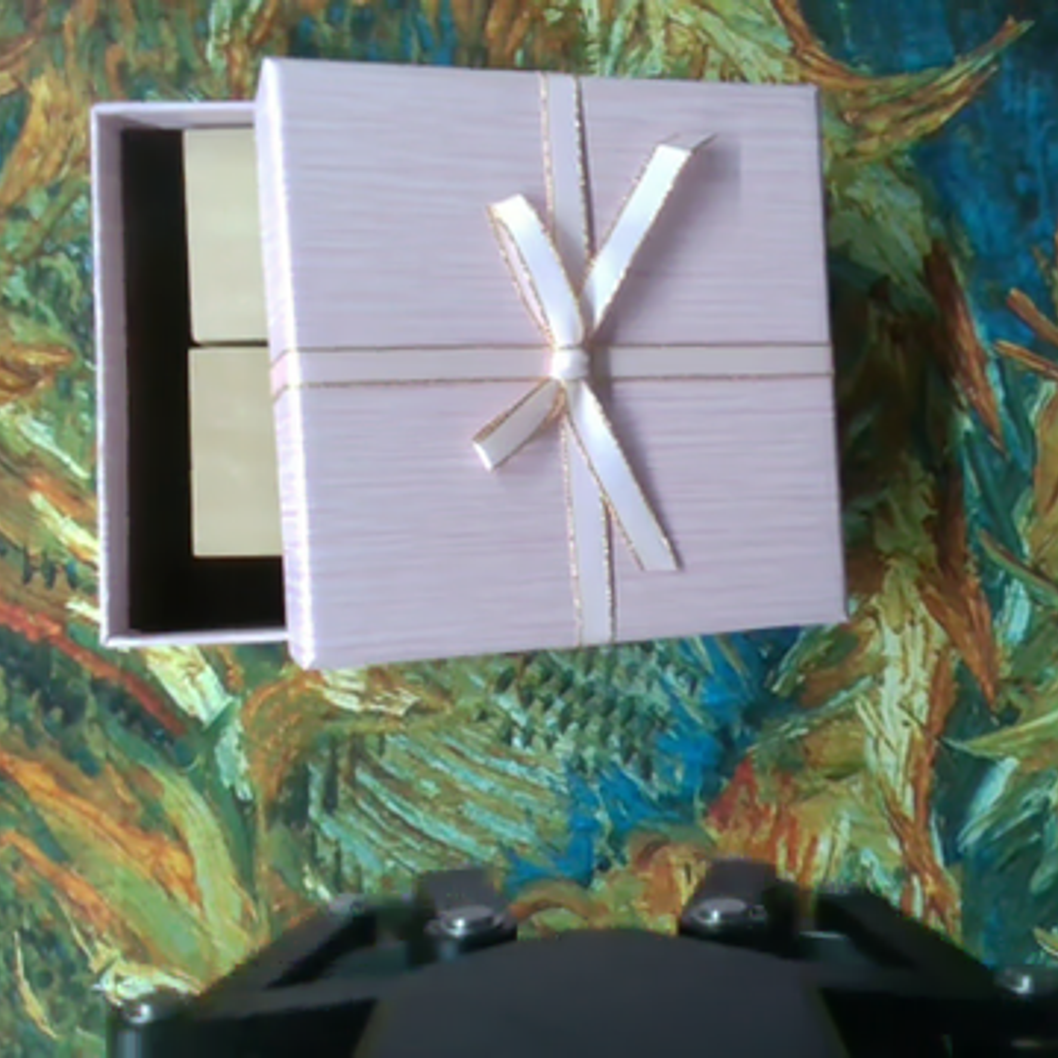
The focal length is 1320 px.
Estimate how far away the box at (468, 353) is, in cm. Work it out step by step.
Real span ~ 14.8 cm
Edges: (463, 70), (475, 652)
Span in pixels = sqrt((475 - 463)**2 + (652 - 70)**2) = 582 px
Distance from the camera = focal length * real span / span in pixels = 1320 * 14.8 / 582 = 33.6 cm
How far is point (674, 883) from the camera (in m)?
0.421
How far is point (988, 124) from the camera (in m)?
0.429
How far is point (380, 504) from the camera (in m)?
0.330
